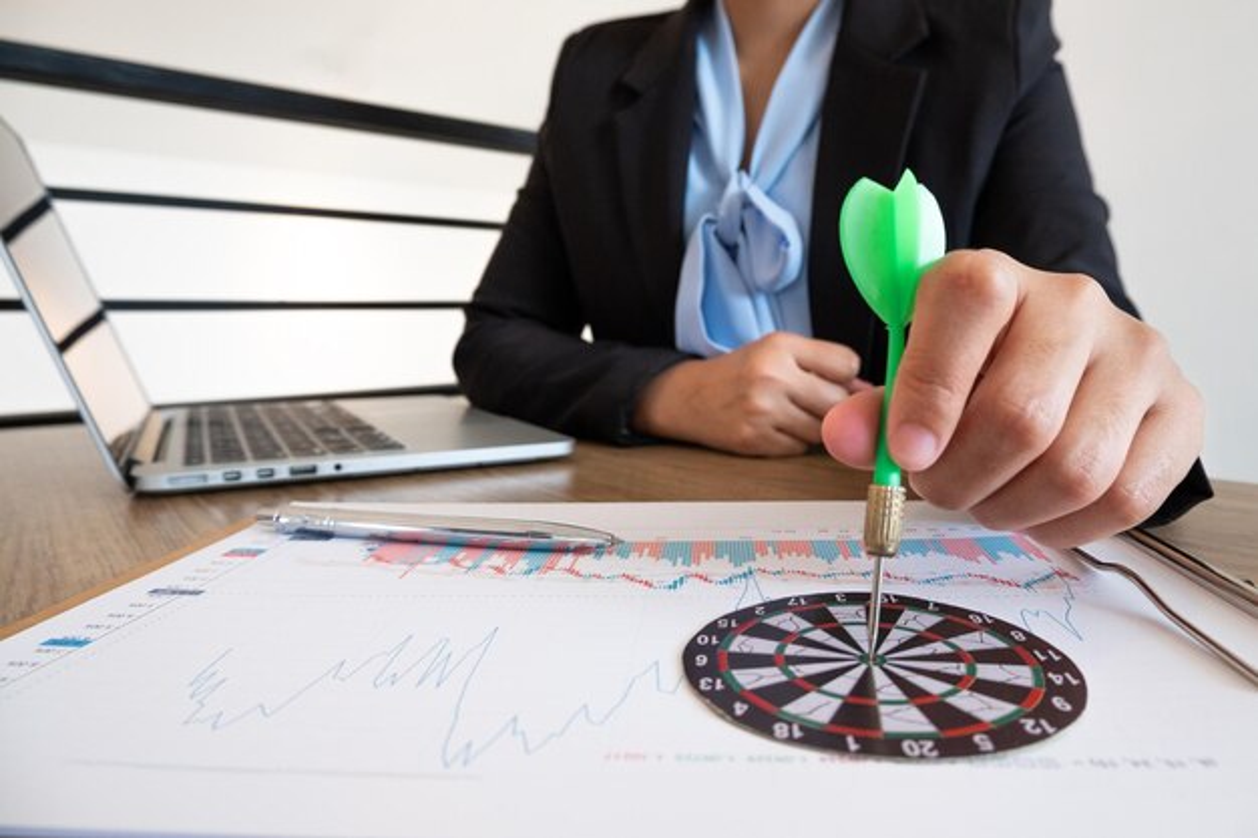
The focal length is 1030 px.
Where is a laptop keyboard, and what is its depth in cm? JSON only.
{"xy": [278, 433], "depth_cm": 67.5}
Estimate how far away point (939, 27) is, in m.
0.75
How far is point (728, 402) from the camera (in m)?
0.65
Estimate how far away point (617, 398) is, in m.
0.70
